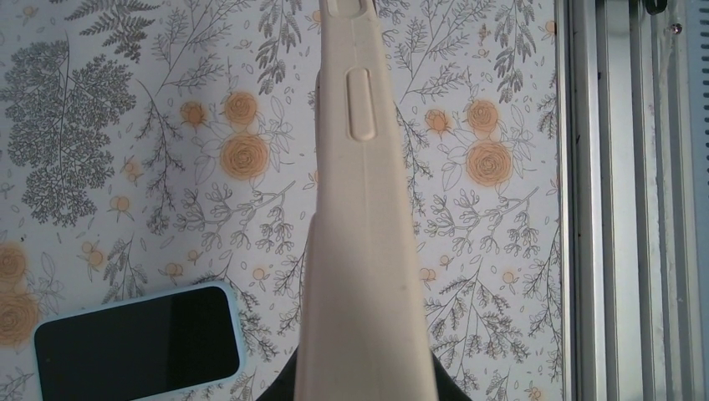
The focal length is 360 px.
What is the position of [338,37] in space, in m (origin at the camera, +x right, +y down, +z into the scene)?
(-0.003, -0.031, 0.069)

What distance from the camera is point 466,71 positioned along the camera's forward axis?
12.19 inches

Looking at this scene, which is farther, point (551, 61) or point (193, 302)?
point (551, 61)

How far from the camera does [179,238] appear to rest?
11.39 inches

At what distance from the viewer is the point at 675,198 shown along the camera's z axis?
0.995ft

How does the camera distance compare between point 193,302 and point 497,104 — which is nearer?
point 193,302

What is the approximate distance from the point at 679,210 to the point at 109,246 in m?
0.472

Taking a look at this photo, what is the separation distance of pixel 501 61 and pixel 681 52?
0.520ft

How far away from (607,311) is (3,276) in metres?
0.486

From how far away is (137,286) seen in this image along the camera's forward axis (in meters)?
0.285

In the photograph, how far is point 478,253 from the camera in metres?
0.298

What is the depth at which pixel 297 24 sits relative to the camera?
30.7 centimetres

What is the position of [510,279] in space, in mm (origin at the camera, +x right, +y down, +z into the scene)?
(127, 66, 297)

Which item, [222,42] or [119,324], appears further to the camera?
[222,42]

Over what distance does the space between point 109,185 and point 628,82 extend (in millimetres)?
447

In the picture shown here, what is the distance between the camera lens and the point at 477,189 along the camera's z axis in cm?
30.2

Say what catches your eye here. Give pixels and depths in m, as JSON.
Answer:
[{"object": "case", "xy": [361, 210], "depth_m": 0.050}]

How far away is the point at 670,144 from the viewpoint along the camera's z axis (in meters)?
0.307
